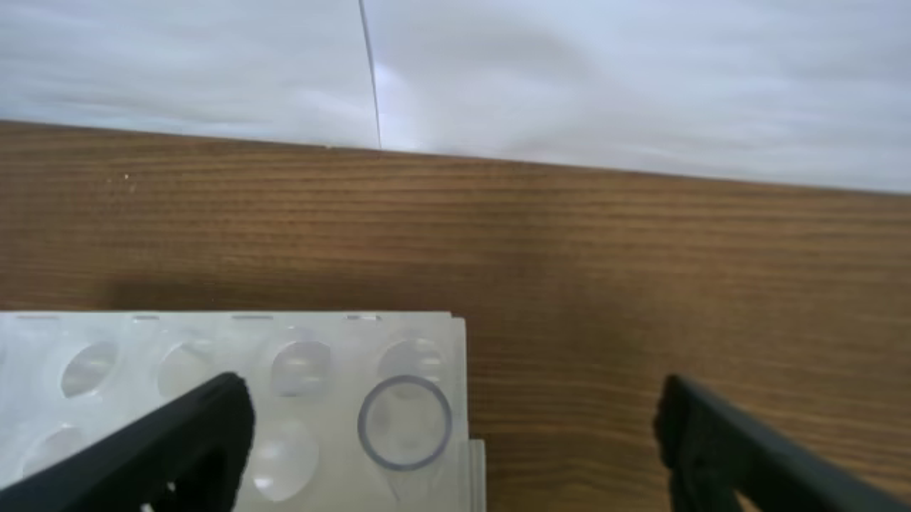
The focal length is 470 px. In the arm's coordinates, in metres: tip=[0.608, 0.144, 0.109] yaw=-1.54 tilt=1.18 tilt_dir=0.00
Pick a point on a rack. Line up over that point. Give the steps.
Rack: at (170, 371)
Spot straight below the gripper: (456, 430)
Error right in the image ≈ -0.079 m
Error up in the image ≈ 0.011 m
Image right, in the arm's axes = (cos(yaw), sin(yaw)) = (cos(-1.54), sin(-1.54)) = (0.031, -1.000)
Image up, in the arm's axes = (-sin(yaw), cos(yaw)) = (1.000, 0.031)
Move = error right × image right + error up × image up = -0.079 × (0.031, -1.000) + 0.011 × (1.000, 0.031) = (0.009, 0.079) m
Goal = tip + move = (0.608, 0.144) + (0.009, 0.079) = (0.617, 0.223) m
Distance to move = √(0.009² + 0.079²) = 0.080 m
Already lined up (within 0.02 m)? 0.080 ≥ 0.02, so no
